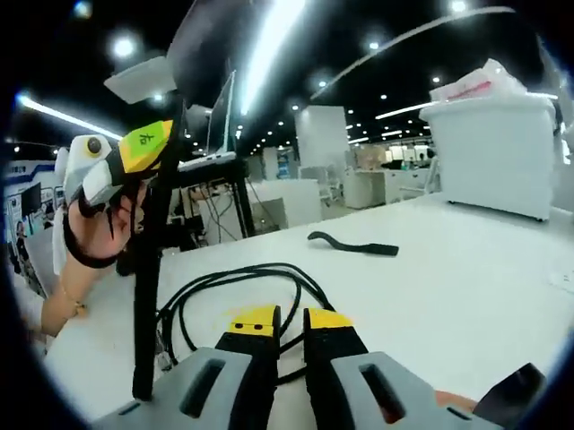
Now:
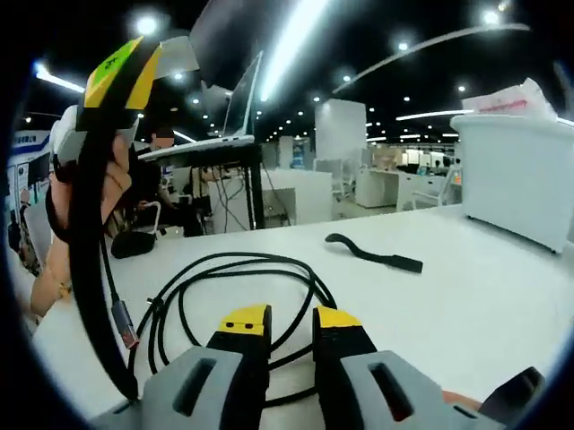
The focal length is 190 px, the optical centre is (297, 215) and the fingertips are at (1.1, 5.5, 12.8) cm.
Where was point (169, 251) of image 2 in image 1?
[168, 264]
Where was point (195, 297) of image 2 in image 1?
[195, 307]
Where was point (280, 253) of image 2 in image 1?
[267, 257]
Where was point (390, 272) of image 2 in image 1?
[368, 259]
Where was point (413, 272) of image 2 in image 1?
[390, 256]
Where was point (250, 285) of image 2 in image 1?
[243, 287]
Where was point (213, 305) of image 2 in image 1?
[211, 308]
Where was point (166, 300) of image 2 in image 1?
[171, 310]
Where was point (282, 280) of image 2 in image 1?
[273, 282]
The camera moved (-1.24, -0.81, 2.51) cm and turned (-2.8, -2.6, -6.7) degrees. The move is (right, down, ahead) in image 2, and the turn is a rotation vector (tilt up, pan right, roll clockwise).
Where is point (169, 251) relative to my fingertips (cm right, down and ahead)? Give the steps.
Match in image 1: (168, 264)
Lens distortion: too large to triangulate
Depth by eye: about 25.5 cm
Right of the camera: about -20.9 cm
Down from the camera: about 5.9 cm
Offset = (right, down, depth) - fingertips = (-20.9, 5.9, 25.5) - (1.1, 5.5, 12.8) = (-22.0, 0.4, 12.7) cm
Between the fingers? no
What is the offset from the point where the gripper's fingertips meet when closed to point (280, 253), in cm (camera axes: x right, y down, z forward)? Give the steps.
Match in image 1: (267, 257)
Lens distortion: too large to triangulate
Depth by eye: about 26.0 cm
Right of the camera = (x - centre x) * depth / focal length = (280 - 297) * 26.0 / 190 = -2.3 cm
Down from the camera = (y - centre y) * depth / focal length = (253 - 215) * 26.0 / 190 = 5.2 cm
Offset = (right, down, depth) - fingertips = (-2.3, 5.2, 26.0) - (1.1, 5.5, 12.8) = (-3.4, -0.3, 13.2) cm
Between the fingers? no
